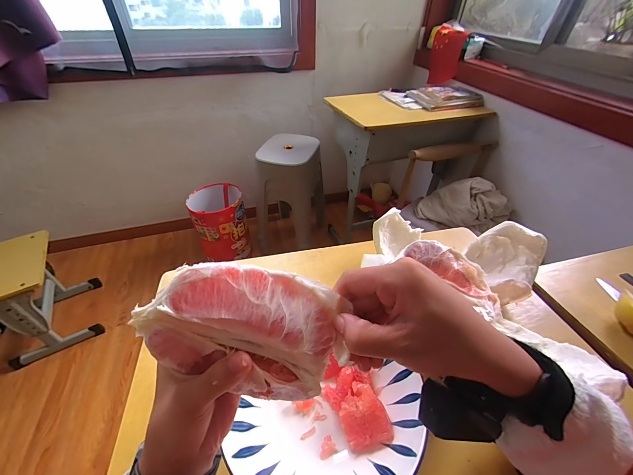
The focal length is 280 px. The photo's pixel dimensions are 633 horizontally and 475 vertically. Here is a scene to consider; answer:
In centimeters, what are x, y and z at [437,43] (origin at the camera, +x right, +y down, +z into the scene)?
(59.8, -96.1, 136.7)

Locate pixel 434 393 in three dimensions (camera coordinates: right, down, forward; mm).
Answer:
(83, 108, 192)

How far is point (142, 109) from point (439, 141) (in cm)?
141.1

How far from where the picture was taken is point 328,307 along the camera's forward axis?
194 mm

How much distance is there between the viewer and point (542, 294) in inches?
17.79

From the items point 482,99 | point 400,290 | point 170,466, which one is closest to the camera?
point 400,290

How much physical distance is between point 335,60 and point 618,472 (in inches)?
62.43

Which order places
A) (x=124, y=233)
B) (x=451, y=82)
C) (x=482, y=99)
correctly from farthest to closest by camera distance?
(x=124, y=233)
(x=451, y=82)
(x=482, y=99)

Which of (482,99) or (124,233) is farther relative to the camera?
(124,233)

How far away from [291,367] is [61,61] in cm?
147.4

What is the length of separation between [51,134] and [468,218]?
70.36 inches

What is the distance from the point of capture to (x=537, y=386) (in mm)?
167

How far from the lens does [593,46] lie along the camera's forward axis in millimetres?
1005

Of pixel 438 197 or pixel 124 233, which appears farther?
pixel 124 233

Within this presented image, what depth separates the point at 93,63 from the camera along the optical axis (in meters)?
1.09

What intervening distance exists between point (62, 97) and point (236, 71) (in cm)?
71.5

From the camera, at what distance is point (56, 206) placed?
1.38 m

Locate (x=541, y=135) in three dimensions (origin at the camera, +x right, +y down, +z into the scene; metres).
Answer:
(0.780, -0.354, 0.956)

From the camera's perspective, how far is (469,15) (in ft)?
4.63

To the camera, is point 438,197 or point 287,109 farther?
point 287,109

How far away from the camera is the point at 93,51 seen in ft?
3.48

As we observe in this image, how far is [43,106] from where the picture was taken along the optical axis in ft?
3.70

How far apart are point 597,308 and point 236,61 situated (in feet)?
4.73
